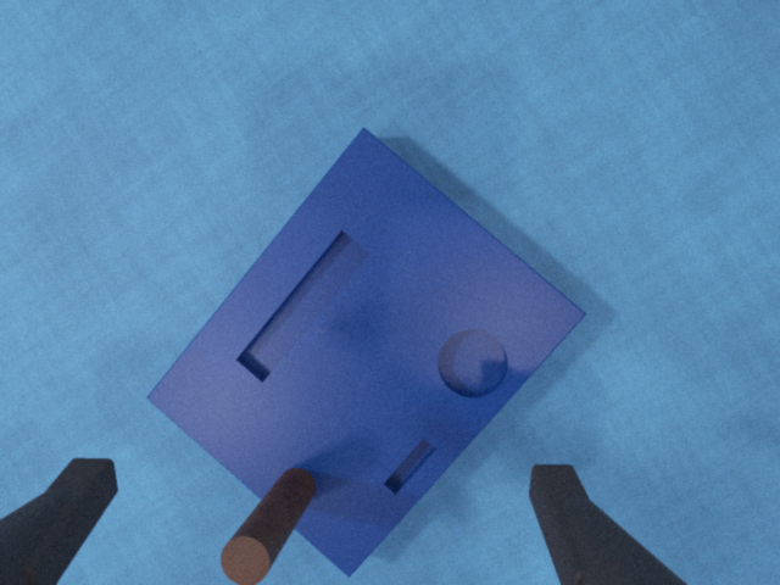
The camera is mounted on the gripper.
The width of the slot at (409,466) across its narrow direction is 5 millimetres.
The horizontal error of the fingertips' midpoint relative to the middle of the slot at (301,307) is 35 millimetres.
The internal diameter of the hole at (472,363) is 21 millimetres.
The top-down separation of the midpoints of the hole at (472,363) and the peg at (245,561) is 69 millimetres.
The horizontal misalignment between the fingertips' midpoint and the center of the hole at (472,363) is 32 millimetres.
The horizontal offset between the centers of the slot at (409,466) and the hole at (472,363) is 38 millimetres.
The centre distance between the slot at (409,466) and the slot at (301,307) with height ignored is 60 millimetres.
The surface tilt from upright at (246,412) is 90 deg.
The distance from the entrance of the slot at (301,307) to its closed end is 6 millimetres.
